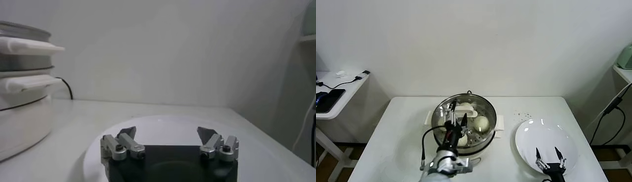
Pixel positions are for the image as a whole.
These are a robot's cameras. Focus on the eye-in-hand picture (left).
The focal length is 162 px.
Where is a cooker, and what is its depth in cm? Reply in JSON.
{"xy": [20, 113], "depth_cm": 27.6}
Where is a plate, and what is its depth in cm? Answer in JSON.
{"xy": [162, 123], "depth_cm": 42.3}
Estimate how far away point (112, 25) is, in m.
0.578
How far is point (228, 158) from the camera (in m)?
0.143
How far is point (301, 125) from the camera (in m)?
0.671
